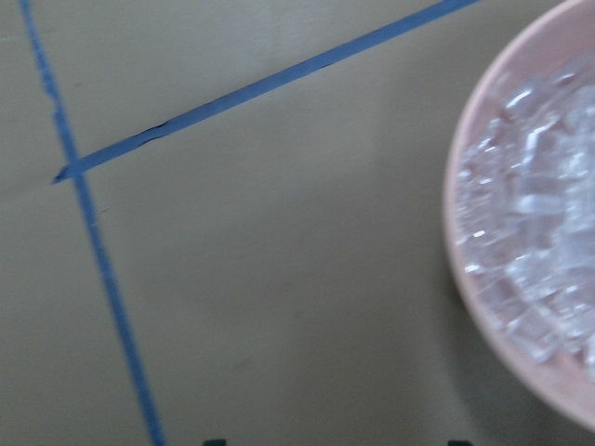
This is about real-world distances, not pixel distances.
[request] Distance of the point at column 1, row 215 relative to the point at column 80, row 60?
[reply] 5.0 in
[request] Estimate depth: the point at column 1, row 215.
[reply] 12.2 in
[request] Distance of the point at column 294, row 347 from the lens?
[reply] 11.2 in
[request] At what distance from the camera does the point at column 80, row 60 appear?
[reply] 12.4 in
[request] How far is the point at column 327, row 345 beyond the point at column 540, row 282 as seen from the camera?
[reply] 2.5 in
[request] please estimate depth for the point at column 178, row 423
[reply] 11.3 in
[request] distance camera the point at column 8, row 417
[reply] 11.7 in
